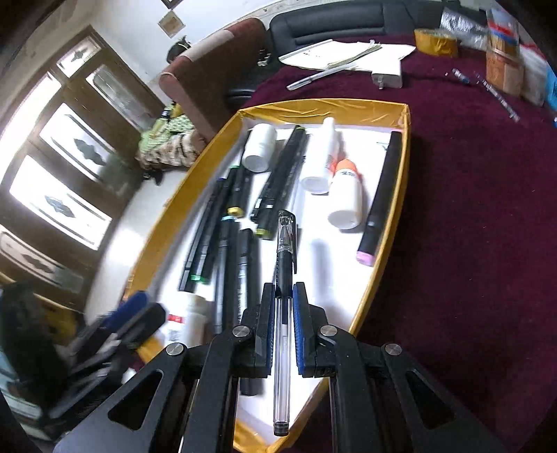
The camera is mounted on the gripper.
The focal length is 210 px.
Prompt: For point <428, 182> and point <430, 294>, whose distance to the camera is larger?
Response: point <428, 182>

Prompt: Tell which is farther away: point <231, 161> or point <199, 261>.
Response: point <231, 161>

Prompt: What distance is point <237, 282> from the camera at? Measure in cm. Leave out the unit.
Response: 17.3

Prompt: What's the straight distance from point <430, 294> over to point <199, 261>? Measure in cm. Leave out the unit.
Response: 20.5

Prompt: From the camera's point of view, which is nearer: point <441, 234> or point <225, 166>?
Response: point <441, 234>

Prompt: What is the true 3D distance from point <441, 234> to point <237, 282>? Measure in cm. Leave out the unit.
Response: 17.2

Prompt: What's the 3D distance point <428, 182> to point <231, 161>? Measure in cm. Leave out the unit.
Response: 24.3

